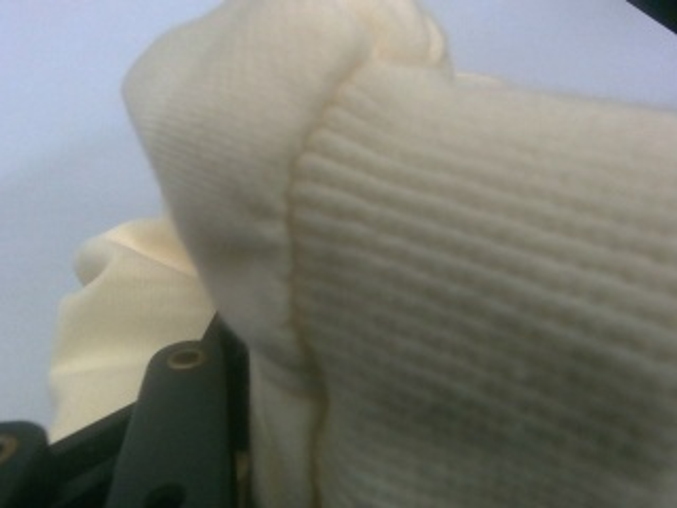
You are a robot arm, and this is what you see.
pixel of the ribbed fabric: (517, 318)
larger camera distance the surface at (282, 113) or the surface at (584, 66): The surface at (584, 66).
distance from camera to the surface at (466, 111): 5.6 cm.
